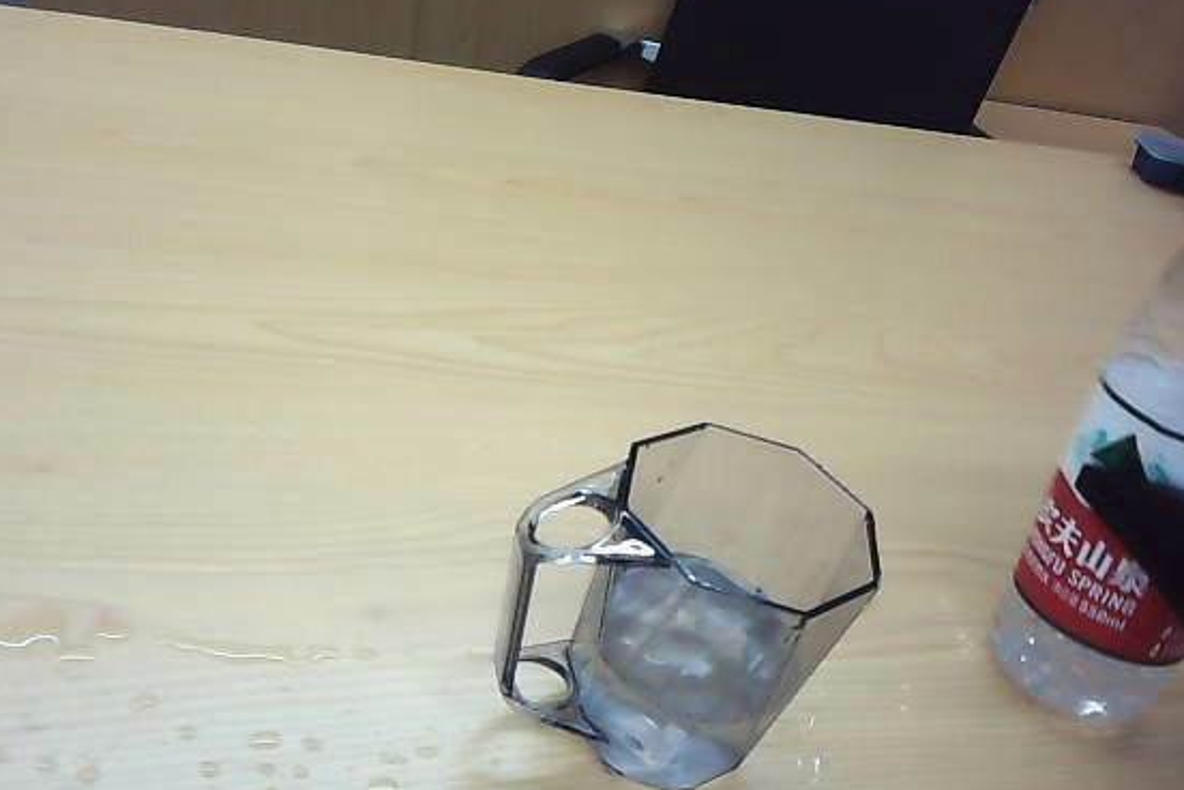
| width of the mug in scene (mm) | 92 |
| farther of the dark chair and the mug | dark chair |
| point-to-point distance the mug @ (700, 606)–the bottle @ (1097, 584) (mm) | 188 |
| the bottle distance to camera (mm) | 358 |
